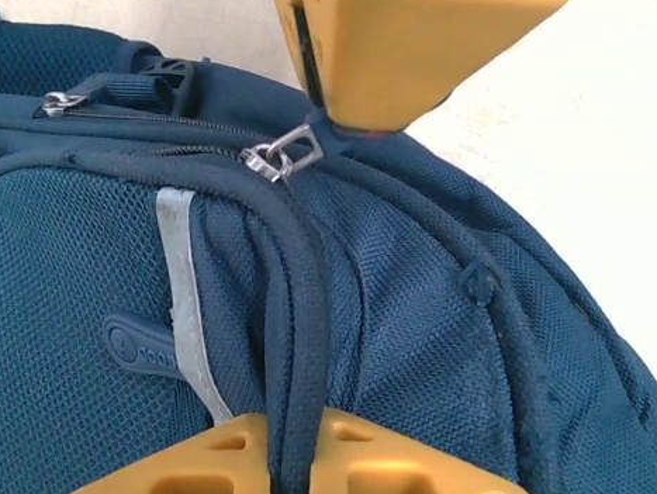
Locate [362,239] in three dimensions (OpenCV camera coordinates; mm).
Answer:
(7, -2, 118)

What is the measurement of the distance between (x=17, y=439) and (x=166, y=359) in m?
0.051

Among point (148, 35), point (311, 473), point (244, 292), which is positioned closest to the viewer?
point (311, 473)

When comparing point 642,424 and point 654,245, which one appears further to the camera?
point 654,245

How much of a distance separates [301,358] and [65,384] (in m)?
0.079

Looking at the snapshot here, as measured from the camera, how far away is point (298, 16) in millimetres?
94

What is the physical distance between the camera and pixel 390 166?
0.154m

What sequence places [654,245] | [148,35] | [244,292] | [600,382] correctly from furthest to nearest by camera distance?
[148,35] > [654,245] > [600,382] > [244,292]

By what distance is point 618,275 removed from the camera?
0.218m

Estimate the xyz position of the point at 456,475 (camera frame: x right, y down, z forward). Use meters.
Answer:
(0.016, 0.028, 0.070)

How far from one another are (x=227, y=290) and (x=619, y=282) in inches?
6.78

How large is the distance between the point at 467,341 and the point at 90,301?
0.084 metres

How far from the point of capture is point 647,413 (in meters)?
0.133

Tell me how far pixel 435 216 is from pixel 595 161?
142mm

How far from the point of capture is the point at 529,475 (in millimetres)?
103

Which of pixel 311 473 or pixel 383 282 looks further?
pixel 383 282

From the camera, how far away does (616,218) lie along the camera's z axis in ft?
0.731

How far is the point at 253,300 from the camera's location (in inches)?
4.02

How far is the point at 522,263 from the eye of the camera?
0.440ft

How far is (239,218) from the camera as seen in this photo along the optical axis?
102mm

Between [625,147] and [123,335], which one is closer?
[123,335]

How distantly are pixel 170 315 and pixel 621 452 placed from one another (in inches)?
3.89

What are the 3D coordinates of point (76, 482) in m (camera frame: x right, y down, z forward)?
(-0.059, 0.055, 0.124)
